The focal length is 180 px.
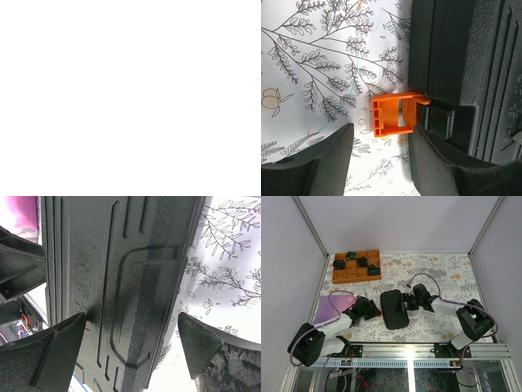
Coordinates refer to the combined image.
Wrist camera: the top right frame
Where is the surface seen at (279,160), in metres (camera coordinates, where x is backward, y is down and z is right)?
(-0.124, 0.045, -0.081)

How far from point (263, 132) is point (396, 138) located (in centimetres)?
11.4

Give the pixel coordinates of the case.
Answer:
(477, 60)

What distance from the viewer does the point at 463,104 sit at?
0.381 feet

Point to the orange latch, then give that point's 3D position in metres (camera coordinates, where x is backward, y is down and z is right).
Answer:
(393, 113), at (-0.162, 0.014, 0.001)

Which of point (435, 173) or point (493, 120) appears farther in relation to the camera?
point (493, 120)

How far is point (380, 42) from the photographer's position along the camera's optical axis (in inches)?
5.59

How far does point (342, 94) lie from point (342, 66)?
2.1 centimetres

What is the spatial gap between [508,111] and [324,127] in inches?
5.88

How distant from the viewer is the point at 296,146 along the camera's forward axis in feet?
0.421

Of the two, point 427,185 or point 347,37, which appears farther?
point 347,37

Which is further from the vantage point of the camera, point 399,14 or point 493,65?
point 399,14

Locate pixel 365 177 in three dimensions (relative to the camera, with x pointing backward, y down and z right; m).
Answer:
(-0.173, 0.079, -0.026)

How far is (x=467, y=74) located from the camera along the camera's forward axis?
0.111 metres

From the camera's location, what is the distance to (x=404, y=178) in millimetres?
208

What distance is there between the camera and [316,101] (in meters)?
0.128

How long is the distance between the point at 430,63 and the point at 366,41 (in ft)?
0.166

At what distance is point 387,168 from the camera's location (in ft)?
0.613

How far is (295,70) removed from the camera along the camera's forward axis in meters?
0.115
